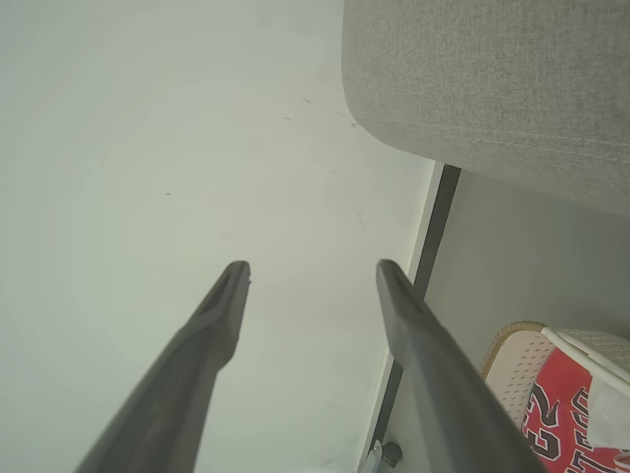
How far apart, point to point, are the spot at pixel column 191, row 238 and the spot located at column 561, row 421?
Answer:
Approx. 629 millimeters
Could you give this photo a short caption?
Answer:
A gripper reaches past a pale wall near grey upholstery and a basket holding a red lettered item.
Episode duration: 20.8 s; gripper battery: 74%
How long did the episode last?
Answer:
The episode lasted 20.8 seconds.
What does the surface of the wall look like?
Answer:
It is pale and mostly plain, with a few small dark scuffs or marks.
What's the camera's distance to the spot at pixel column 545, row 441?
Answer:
Approx. 393 millimeters
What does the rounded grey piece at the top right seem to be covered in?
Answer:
Woven grey fabric
